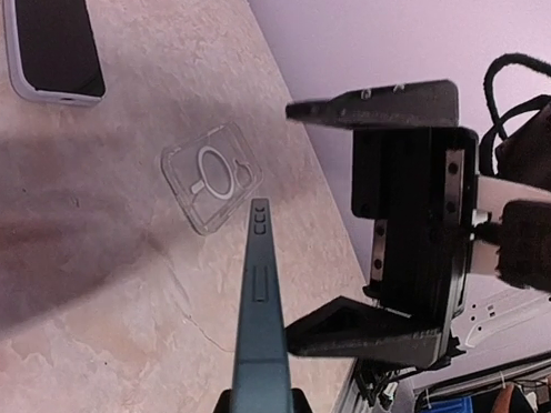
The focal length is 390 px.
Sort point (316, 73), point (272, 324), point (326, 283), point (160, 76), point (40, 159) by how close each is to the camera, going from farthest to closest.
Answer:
1. point (316, 73)
2. point (326, 283)
3. point (160, 76)
4. point (40, 159)
5. point (272, 324)

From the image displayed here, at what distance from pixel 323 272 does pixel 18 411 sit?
1.467ft

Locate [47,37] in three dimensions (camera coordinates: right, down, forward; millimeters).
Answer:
(-149, -113, 212)

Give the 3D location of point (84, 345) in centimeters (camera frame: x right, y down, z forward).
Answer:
(-10.2, 7.5, 18.5)

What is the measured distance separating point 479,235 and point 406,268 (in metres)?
0.043

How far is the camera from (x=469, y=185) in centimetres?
18.1

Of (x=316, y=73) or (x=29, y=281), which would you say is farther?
(x=316, y=73)

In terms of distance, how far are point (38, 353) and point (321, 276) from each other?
16.29 inches

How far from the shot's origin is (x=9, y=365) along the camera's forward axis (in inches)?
5.57

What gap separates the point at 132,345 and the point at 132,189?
109 millimetres

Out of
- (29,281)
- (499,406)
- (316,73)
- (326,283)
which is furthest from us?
(499,406)

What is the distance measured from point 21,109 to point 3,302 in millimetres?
114

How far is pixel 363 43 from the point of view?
0.725 metres

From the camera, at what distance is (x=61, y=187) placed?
8.15 inches

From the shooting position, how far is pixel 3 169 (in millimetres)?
174

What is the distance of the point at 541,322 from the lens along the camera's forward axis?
2.227 ft

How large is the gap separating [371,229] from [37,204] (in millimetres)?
663

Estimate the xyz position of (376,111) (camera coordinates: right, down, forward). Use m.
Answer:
(0.040, -0.038, 0.151)

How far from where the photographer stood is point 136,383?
0.204 meters

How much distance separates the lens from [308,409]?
0.080 meters

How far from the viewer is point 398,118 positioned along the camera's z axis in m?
0.153

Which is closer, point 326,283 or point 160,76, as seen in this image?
point 160,76

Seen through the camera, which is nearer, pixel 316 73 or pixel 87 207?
pixel 87 207
